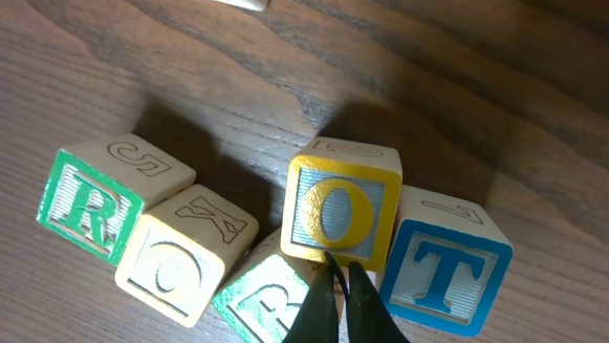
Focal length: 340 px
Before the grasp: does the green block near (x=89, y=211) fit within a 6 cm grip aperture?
Yes

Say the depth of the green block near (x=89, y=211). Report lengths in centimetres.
Its depth is about 10.2 cm.

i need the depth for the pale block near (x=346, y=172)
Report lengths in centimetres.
The pale block near (x=346, y=172) sits about 8.8 cm away.

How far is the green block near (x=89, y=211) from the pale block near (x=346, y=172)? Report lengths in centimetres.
I get 7.9 cm.

